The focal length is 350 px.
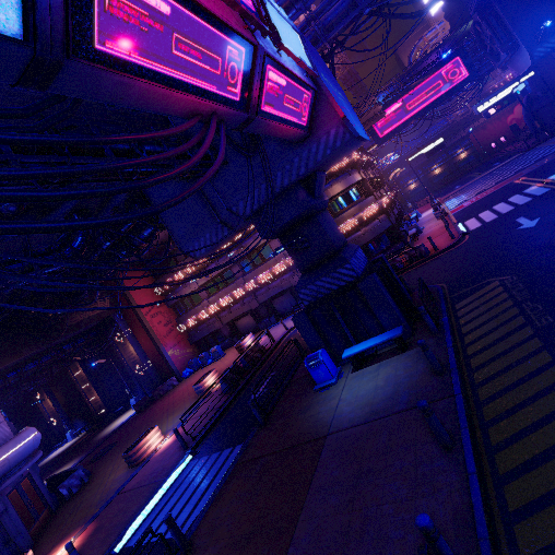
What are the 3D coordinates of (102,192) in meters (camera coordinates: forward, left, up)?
(3.38, 1.75, 0.85)

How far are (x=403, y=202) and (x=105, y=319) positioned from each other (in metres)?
59.0

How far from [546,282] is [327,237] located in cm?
755

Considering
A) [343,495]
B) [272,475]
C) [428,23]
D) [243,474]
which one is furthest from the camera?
[428,23]

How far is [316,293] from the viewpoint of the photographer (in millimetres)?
14996

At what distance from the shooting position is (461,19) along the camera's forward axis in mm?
41755

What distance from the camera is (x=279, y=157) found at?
12973mm

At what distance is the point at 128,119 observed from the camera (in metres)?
12.7

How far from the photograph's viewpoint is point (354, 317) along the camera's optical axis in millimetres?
14193

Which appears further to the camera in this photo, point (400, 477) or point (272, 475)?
point (272, 475)

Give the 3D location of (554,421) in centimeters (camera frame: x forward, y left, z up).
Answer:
(701, -525, -270)

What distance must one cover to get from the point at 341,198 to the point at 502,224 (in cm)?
1211

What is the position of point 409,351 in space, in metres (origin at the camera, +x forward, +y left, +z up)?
(12.60, -4.59, -2.53)

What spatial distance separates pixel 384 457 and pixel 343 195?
23769mm

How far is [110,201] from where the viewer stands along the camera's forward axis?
60.3 ft

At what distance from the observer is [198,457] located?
51.2 feet

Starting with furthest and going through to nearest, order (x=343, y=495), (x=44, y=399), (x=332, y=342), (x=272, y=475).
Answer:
(x=44, y=399) > (x=332, y=342) > (x=272, y=475) > (x=343, y=495)

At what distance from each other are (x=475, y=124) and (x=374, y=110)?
38854mm

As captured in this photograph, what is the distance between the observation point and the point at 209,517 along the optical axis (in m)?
10.5

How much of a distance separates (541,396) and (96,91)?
9895 millimetres

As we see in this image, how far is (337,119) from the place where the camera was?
38.9 feet

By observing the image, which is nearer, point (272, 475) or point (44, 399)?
point (272, 475)

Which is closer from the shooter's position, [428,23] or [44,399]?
[44,399]
